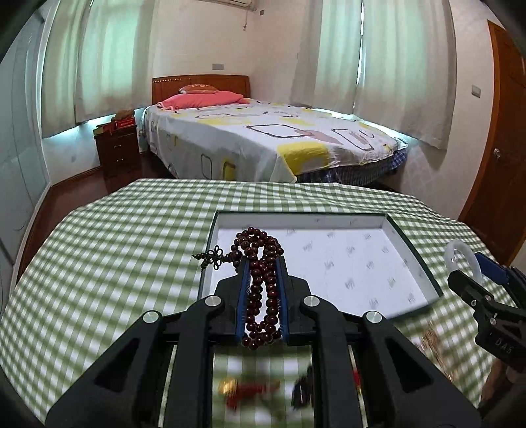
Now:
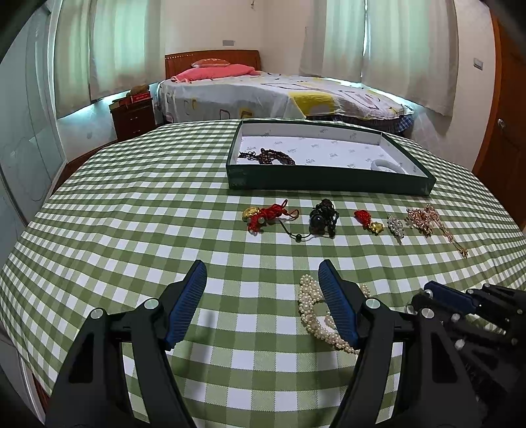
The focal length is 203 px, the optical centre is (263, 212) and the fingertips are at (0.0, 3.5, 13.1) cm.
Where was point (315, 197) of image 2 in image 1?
[302, 353]
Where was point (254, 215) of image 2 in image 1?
[232, 395]
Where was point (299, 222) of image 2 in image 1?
[281, 393]
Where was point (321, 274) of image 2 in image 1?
out of view
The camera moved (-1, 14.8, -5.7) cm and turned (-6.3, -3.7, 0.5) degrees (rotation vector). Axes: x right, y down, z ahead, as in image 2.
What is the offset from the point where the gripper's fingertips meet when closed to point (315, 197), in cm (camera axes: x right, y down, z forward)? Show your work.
Match in image 1: (302, 353)
Lens distortion: too large to triangulate
Estimated depth ≈ 24.3 cm
Right of the camera ≈ 6.4 cm
Down from the camera ≈ -1.9 cm
From the fingertips = (right, down, depth) − fingertips = (6.4, -1.9, 24.3) − (0.0, 3.5, 13.1) = (6.4, -5.4, 11.2) cm
Between the fingers? no
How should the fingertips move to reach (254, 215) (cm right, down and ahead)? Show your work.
Match in image 1: (232, 395)
Lens distortion: too large to triangulate
Estimated depth ≈ 20.4 cm
Right of the camera = (x − centre x) × depth ÷ focal length = (254 − 263) × 20.4 ÷ 203 = -0.9 cm
Down from the camera = (y − centre y) × depth ÷ focal length = (215 − 212) × 20.4 ÷ 203 = 0.3 cm
From the fingertips = (right, down, depth) − fingertips = (-0.9, 0.3, 20.4) − (0.0, 3.5, 13.1) = (-0.9, -3.2, 7.3) cm
Between the fingers? no
